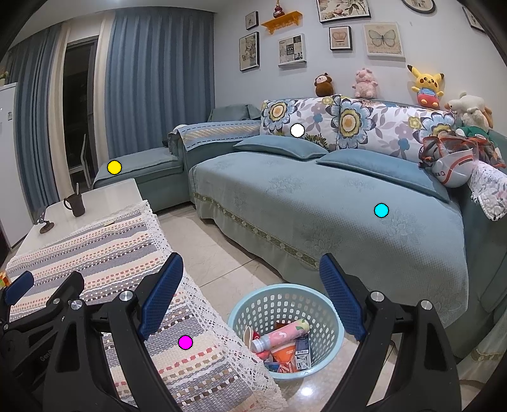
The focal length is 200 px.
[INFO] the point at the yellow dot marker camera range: 1.303m
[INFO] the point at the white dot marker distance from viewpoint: 1.185m
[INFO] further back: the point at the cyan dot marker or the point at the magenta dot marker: The point at the cyan dot marker
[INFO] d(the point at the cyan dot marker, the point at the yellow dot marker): 1.768m
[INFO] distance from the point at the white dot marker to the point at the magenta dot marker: 1.247m
